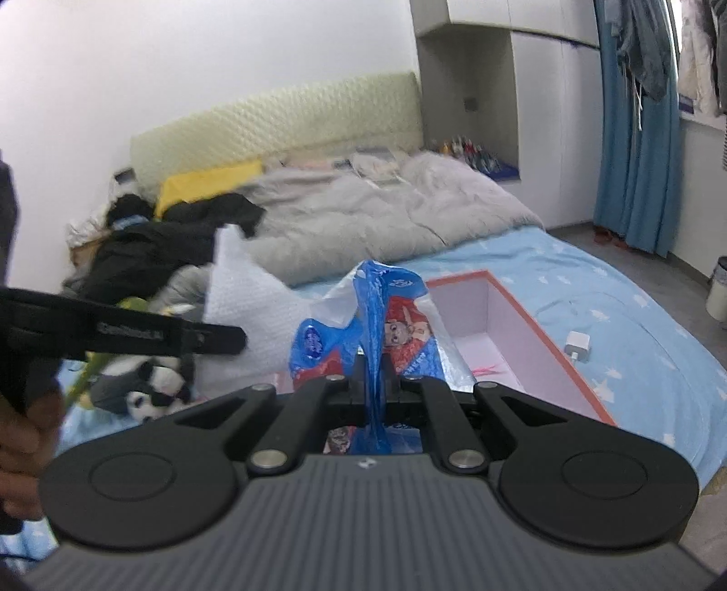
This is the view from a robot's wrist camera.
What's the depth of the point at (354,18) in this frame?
About 1.569m from the camera.
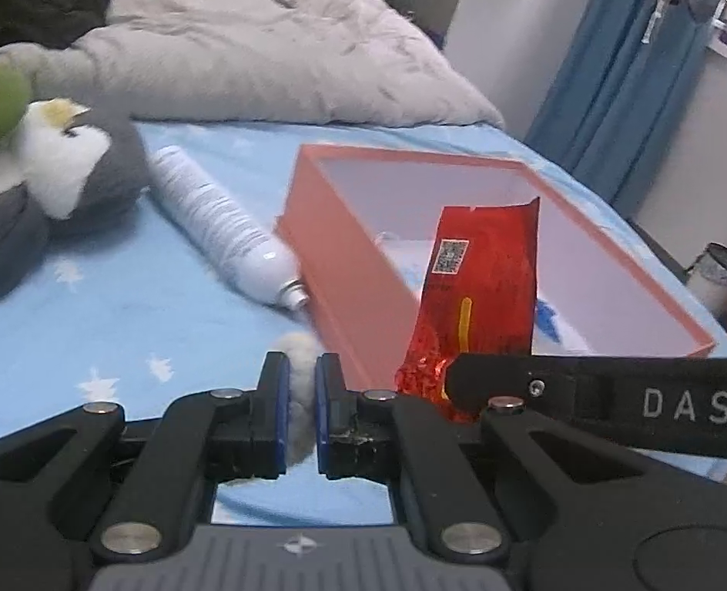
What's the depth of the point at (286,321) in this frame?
About 0.506m from the camera.
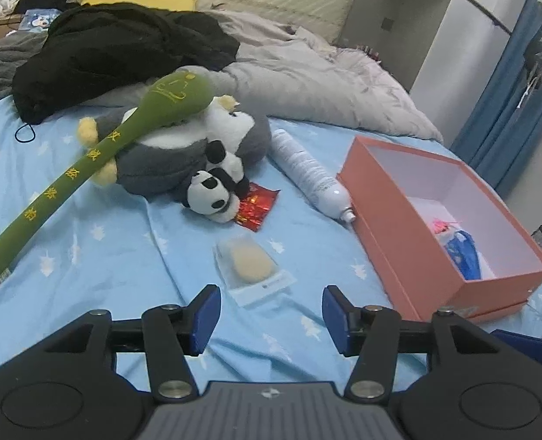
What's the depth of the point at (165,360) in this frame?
About 0.071m from the camera.
